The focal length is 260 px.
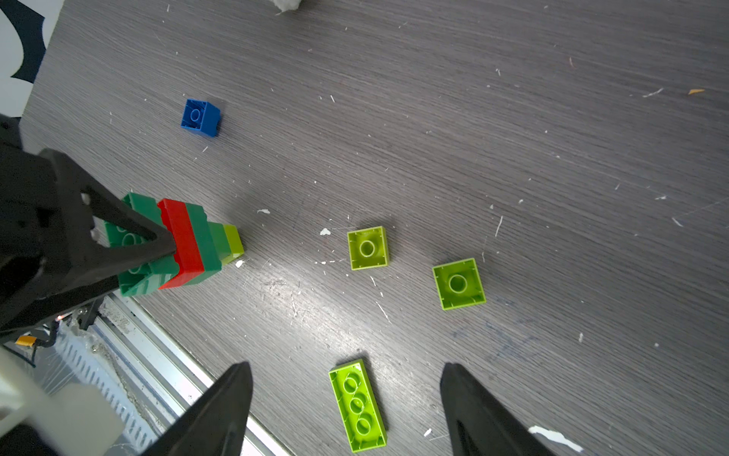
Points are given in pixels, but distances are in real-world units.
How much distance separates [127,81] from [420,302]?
48.1 cm

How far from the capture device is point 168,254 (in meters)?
0.18

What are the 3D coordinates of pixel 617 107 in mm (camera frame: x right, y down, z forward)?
(201, -86, 192)

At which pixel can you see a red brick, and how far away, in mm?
(185, 244), 213 mm

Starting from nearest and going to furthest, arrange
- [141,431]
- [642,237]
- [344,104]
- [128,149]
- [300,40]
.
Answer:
[642,237] < [344,104] < [300,40] < [141,431] < [128,149]

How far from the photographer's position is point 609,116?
0.19m

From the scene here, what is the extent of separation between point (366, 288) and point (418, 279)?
49 millimetres

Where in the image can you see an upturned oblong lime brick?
(358, 406)

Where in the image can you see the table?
[513, 138]

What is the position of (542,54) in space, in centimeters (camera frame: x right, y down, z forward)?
(15.7, -13.4, 21.0)

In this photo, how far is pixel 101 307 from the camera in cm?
34.5

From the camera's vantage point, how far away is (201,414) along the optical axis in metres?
0.07

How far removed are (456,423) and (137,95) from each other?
0.49 m

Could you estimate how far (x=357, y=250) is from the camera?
0.753 feet

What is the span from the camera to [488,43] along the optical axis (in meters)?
0.22

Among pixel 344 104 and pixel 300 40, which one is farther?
pixel 300 40

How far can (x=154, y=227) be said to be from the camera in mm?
179

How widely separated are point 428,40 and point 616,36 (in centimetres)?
14.0

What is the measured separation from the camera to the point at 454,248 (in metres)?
0.22

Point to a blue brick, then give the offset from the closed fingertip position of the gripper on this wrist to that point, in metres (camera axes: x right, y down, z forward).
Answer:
(201, 116), offset (-0.172, -0.171, 0.196)

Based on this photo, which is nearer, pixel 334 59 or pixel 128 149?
pixel 334 59
